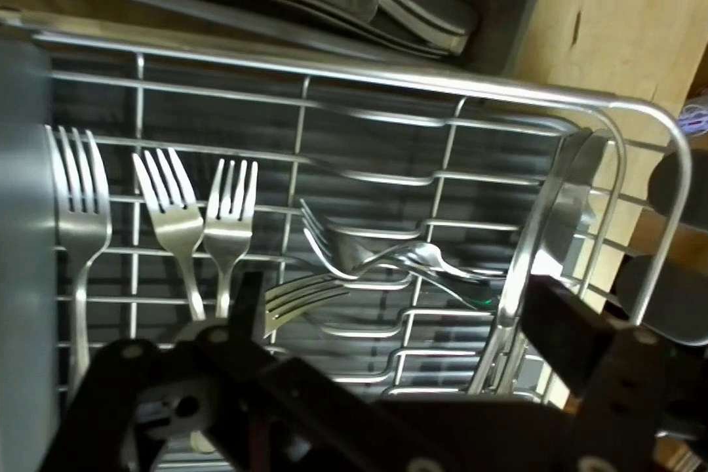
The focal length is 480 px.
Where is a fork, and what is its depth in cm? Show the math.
Pixel: (176, 218)
Endpoints: (157, 240), (203, 224)
Apparent span = sqrt((203 - 157)^2 + (240 - 224)^2) = 49 px
Real span: about 2.7 cm
Depth = focal length * real span / apparent span = 480 * 2.7 / 49 = 26.4 cm
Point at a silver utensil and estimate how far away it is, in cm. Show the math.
Pixel: (229, 218)
Endpoints: (203, 235), (250, 241)
Apparent span = sqrt((250 - 203)^2 + (241 - 235)^2) = 47 px
Real span: about 2.7 cm
Depth = focal length * real span / apparent span = 480 * 2.7 / 47 = 27.6 cm
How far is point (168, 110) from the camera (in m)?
0.259
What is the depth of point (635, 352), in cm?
10.8
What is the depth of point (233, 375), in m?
0.099
